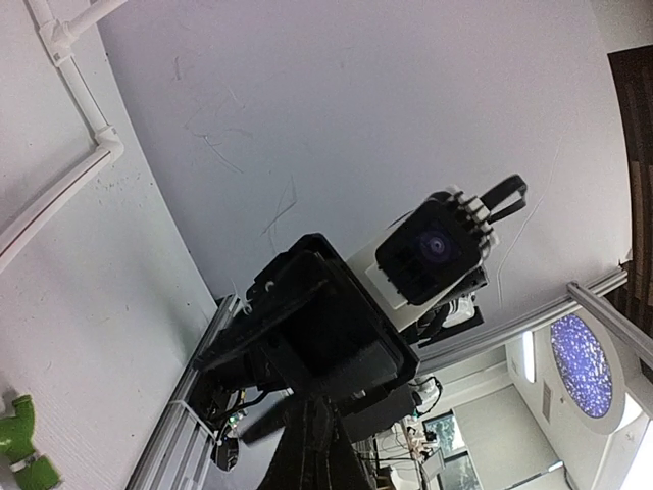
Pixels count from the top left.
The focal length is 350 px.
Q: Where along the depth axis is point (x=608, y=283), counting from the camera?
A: 649 mm.
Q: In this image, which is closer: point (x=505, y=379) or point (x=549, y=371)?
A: Point (x=549, y=371).
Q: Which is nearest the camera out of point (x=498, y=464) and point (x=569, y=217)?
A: Point (x=569, y=217).
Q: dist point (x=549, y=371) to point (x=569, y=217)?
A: 3475 mm.
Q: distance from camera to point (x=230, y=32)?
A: 531 mm.
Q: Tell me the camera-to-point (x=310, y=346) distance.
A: 190 mm.
